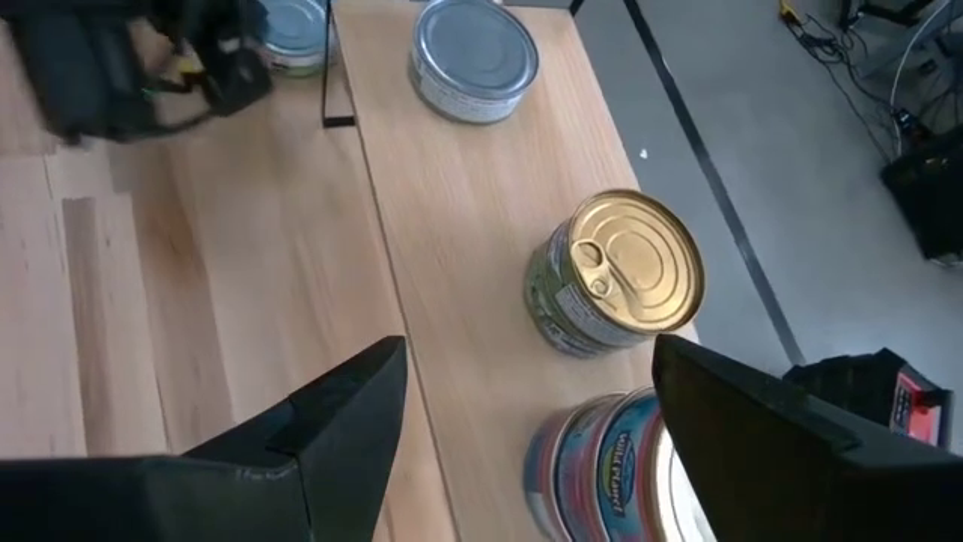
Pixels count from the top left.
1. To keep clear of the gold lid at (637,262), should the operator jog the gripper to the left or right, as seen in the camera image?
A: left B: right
A: left
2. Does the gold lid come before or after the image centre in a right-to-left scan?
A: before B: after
A: before
